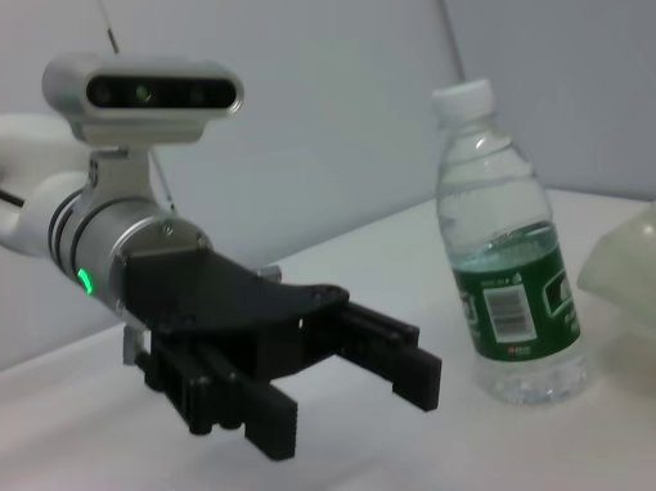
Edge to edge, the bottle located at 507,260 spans 2.3 inches.
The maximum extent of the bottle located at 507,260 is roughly 6.8 inches.
